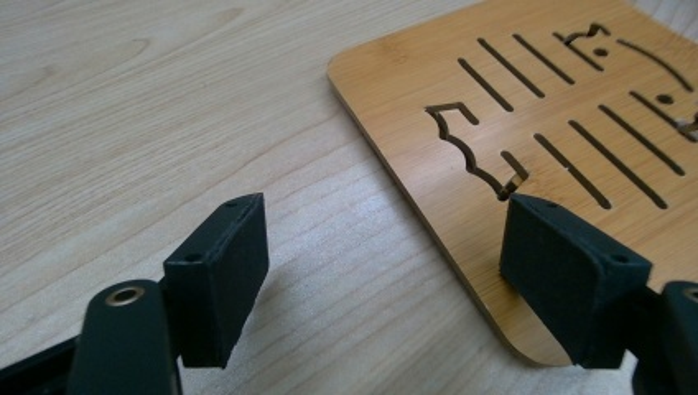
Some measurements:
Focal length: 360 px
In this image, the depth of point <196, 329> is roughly 6.2 centimeters.
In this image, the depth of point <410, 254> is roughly 11.6 centimeters.
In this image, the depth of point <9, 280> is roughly 10.7 centimeters.
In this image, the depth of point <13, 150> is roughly 13.4 centimeters.
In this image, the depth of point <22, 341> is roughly 9.8 centimeters.
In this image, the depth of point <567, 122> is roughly 14.6 centimeters.
